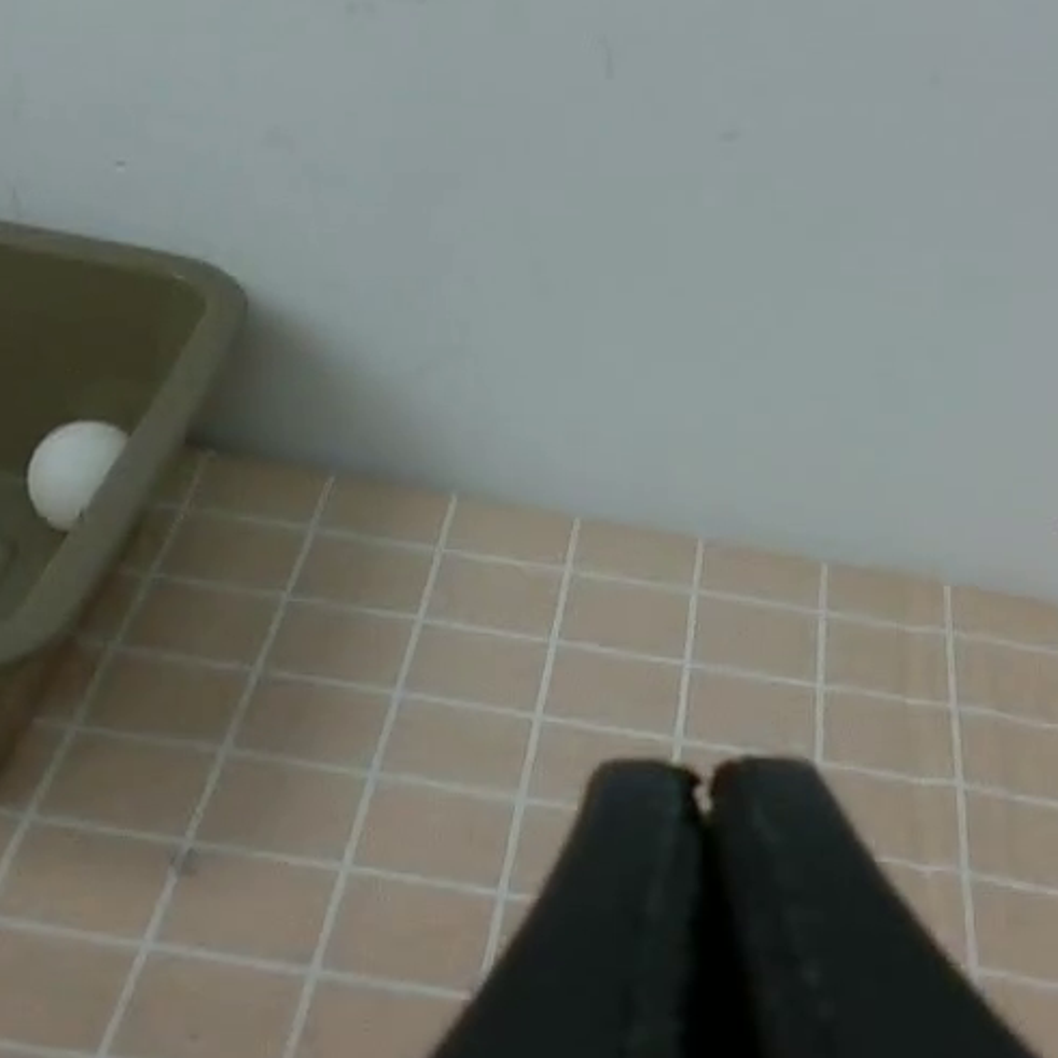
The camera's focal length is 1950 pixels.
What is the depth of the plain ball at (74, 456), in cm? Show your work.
True span ≈ 3.8 cm
Endpoints: (38, 515), (96, 422)
Span in the image = √((96 - 38)² + (515 - 422)²) = 110 px
Depth = focal length × true span / span in the image = 1950 × 3.8 / 110 = 67.4 cm
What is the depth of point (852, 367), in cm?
71.3
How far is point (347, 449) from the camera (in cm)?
76.0
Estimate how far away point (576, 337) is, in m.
0.72
